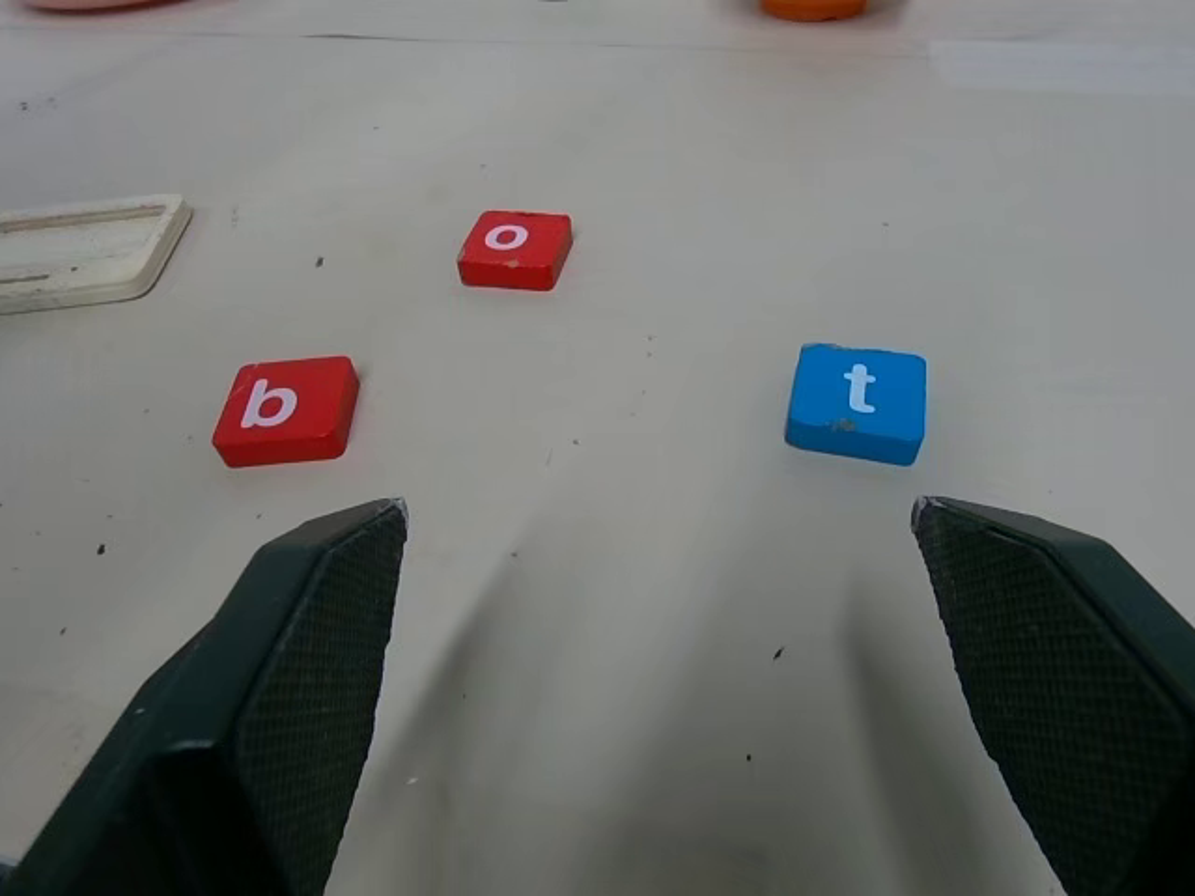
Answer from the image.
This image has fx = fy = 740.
(1) In the image, which direction should the blue block at [856, 406] be nudged to increase its distance from the red letter block at [288, 409], right or left?
(a) right
(b) left
Solution: (a) right
(2) If the arms must not cross, with one working from the image's left and the other from its right, which object goes to the left arm, the red letter block at [288, 409] or the blue block at [856, 406]?
(a) the blue block
(b) the red letter block
Solution: (b) the red letter block
